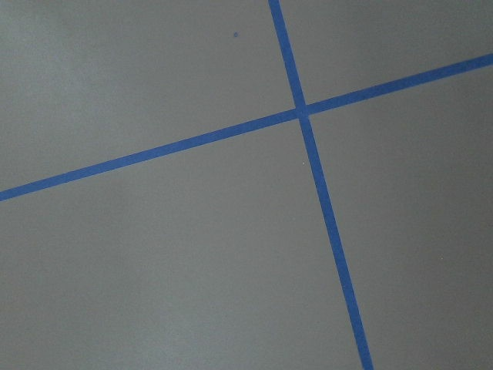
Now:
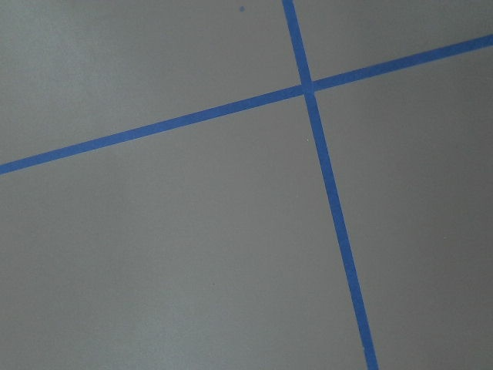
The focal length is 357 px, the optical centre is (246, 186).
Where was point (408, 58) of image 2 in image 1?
[401, 81]
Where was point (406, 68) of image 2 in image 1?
[399, 90]
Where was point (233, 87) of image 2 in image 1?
[229, 112]
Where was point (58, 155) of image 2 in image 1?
[58, 181]
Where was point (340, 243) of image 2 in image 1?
[337, 264]
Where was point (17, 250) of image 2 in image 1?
[19, 275]
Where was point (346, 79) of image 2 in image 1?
[339, 102]
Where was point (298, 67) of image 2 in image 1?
[292, 91]
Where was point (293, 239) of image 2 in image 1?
[291, 260]
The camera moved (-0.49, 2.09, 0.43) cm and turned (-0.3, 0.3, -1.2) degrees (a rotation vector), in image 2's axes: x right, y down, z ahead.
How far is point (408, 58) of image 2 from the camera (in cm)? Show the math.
In image 1: (401, 81)
Lens distortion: small
Without the rotation = (401, 81) rotated by (0.3, -0.3, 1.2) degrees = (401, 82)
Shift in y = 82 - 58 = 24 px
Pixels from centre = 82 - 186 = -104 px
Depth = (focal length * move down - pixels from centre * move ahead) / shift = (357 * 2.09 - (-104) * 0.43) / 24 = (746.13 - (-44.72)) / 24 = 790.85 / 24 = 33.0 cm
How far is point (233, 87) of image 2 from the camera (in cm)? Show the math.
In image 1: (229, 112)
Lens distortion: small
Without the rotation = (229, 112) rotated by (0.3, -0.3, 1.2) degrees = (229, 110)
Shift in y = 110 - 87 = 23 px
Pixels from centre = 110 - 186 = -76 px
Depth = (focal length * move down - pixels from centre * move ahead) / shift = (357 * 2.09 - (-76) * 0.43) / 23 = (746.13 - (-32.68)) / 23 = 778.81 / 23 = 33.9 cm
